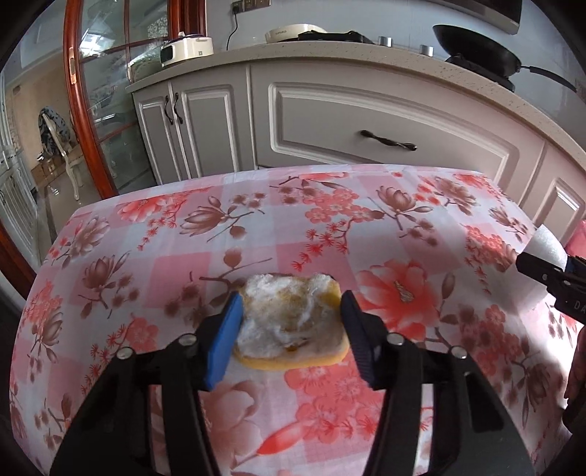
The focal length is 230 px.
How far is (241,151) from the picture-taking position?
66.9 centimetres

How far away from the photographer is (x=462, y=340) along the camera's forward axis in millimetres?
121

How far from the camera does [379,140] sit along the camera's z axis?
0.43 meters

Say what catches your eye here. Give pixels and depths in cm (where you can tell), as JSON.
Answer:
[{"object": "yellow sponge", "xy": [291, 330], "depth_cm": 10.8}, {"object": "foam block", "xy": [548, 244]}, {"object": "counter", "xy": [238, 59], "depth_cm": 42.6}]

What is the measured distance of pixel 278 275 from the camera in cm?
17.1

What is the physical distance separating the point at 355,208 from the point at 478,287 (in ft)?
0.50

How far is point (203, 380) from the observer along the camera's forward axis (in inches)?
2.45

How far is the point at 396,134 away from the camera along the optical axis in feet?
1.36

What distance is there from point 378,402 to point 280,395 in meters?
0.06

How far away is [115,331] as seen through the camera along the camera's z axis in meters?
0.13

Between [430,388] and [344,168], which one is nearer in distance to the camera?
[430,388]

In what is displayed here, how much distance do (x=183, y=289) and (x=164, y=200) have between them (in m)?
0.15

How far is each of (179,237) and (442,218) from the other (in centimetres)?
28.9

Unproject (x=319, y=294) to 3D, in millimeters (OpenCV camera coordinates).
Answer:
(15, 29, 118)

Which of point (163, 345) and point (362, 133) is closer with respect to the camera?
point (163, 345)

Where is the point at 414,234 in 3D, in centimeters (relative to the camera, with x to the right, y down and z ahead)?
(12.2, -0.6, 20.3)

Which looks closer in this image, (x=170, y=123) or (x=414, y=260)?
(x=414, y=260)

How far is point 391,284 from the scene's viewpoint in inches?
6.40
